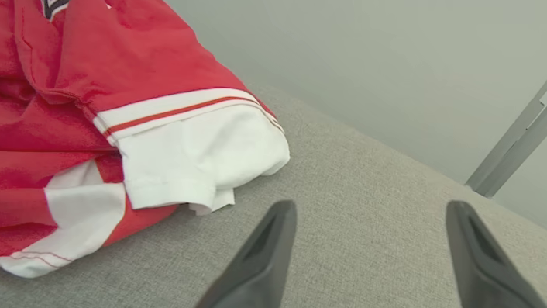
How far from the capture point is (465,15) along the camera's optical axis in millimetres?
628

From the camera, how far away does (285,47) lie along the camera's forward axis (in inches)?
29.74

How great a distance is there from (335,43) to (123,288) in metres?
0.609

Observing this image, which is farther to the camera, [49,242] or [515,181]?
[515,181]

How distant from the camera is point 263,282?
0.263 feet

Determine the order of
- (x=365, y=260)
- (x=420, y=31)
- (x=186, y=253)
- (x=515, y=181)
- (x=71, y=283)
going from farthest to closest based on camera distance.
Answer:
1. (x=515, y=181)
2. (x=420, y=31)
3. (x=365, y=260)
4. (x=186, y=253)
5. (x=71, y=283)

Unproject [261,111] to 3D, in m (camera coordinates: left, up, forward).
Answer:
(0.008, 0.034, 0.322)

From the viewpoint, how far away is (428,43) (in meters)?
0.667

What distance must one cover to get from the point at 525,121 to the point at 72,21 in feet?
2.405

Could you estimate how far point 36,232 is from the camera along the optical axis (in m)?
0.223

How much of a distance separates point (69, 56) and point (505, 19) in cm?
65.2

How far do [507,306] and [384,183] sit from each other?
327 millimetres

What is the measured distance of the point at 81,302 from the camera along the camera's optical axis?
20.8cm

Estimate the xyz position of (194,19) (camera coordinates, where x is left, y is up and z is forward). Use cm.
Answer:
(14.4, 25.1, 78.5)

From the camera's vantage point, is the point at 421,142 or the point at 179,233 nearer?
the point at 179,233

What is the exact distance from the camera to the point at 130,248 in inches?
9.41

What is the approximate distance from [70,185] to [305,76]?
0.585 metres

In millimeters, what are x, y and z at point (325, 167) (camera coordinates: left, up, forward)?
(-52, -13, 372)

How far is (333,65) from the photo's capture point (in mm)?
741

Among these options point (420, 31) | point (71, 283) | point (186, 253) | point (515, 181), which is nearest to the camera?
point (71, 283)

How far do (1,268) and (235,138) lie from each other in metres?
0.153

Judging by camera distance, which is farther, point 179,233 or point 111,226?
point 179,233

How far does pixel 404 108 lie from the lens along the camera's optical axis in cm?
73.3
